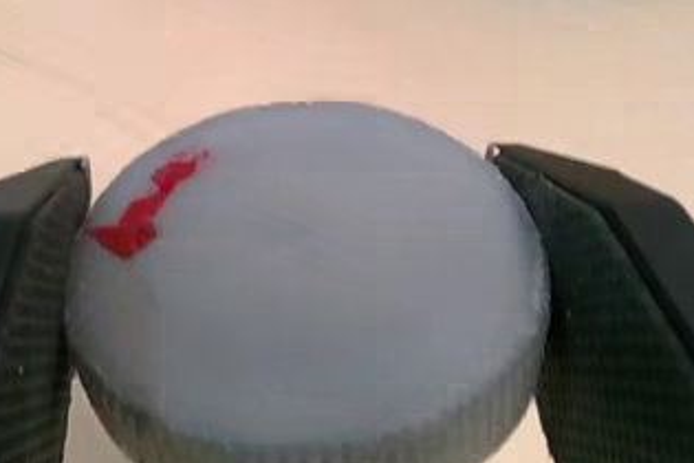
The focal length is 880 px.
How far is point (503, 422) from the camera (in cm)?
7.4
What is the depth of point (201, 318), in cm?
7.7
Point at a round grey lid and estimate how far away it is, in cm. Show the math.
Position in the image: (307, 289)
Edges: (67, 309), (545, 309)
Apparent size = 545 - 67 = 478 px
Physical size ~ 4.4 cm
Distance from the camera = focal length * physical size / apparent size = 880 * 4.4 / 478 = 8.1 cm
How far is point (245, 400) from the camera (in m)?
0.071
